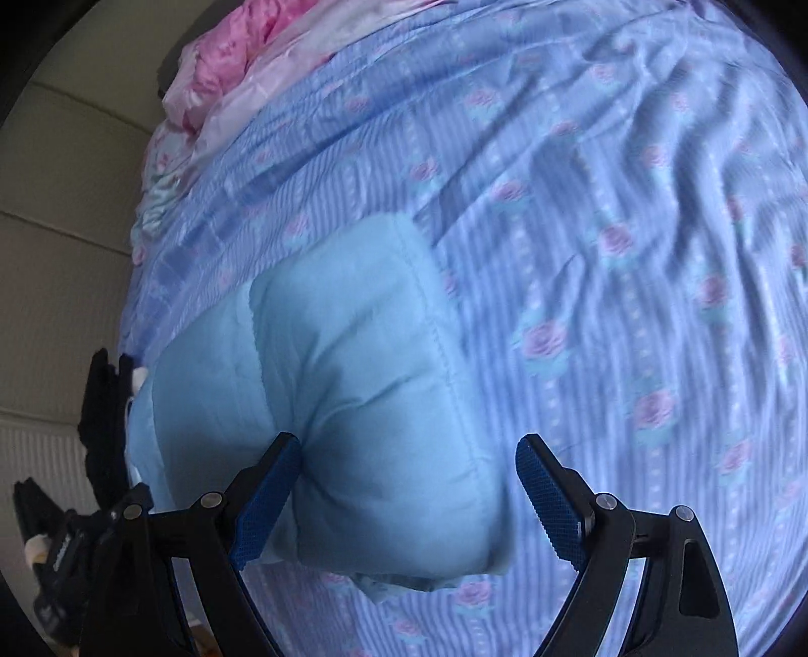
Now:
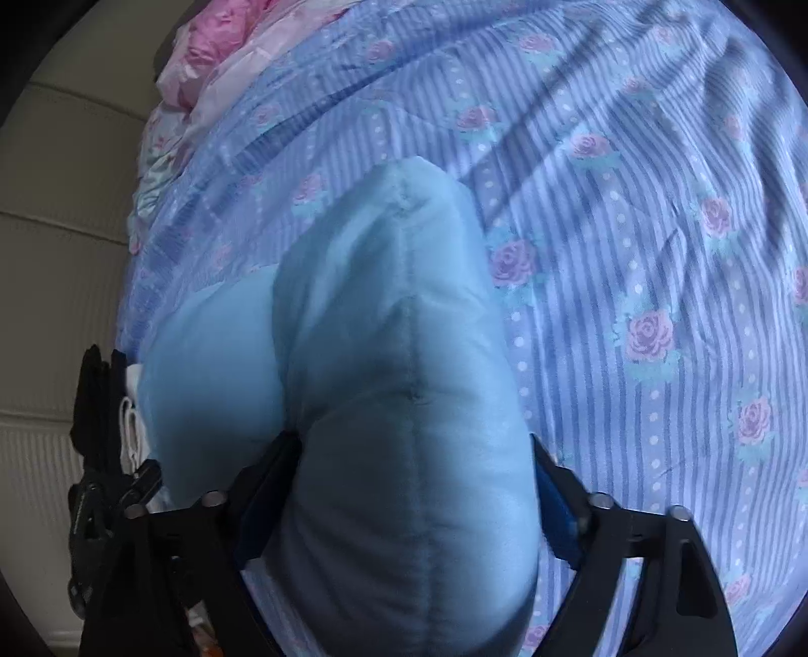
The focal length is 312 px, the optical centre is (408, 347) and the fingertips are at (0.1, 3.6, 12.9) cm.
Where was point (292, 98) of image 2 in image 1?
[285, 144]
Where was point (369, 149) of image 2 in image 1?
[343, 196]
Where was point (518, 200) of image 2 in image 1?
[445, 241]
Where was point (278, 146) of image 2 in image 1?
[273, 183]
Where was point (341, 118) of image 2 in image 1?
[323, 167]
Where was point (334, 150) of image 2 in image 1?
[316, 195]
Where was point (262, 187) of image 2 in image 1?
[261, 221]
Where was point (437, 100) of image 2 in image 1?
[395, 155]
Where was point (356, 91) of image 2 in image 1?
[336, 140]
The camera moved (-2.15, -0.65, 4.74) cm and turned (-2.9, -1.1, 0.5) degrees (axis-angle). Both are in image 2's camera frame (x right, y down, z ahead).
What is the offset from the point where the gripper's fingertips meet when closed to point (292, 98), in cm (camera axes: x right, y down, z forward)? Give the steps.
In image 1: (285, 144)
Lens distortion: too large to triangulate
Depth by eye ≈ 16.5 cm
Right of the camera ≈ -8.7 cm
Down from the camera ≈ -18.6 cm
Offset = (right, down, depth) - fingertips = (-8.7, -18.6, 16.5) - (0.1, 3.6, 12.9) = (-8.8, -22.2, 3.6) cm
Would the fingertips close on that exact spot? no
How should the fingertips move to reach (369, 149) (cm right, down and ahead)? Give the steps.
In image 1: (343, 196)
Lens distortion: too large to triangulate
Depth by eye ≈ 14.3 cm
Right of the camera ≈ -2.1 cm
Down from the camera ≈ -10.7 cm
Offset = (right, down, depth) - fingertips = (-2.1, -10.7, 14.3) - (0.1, 3.6, 12.9) = (-2.2, -14.3, 1.4) cm
Would the fingertips close on that exact spot? no
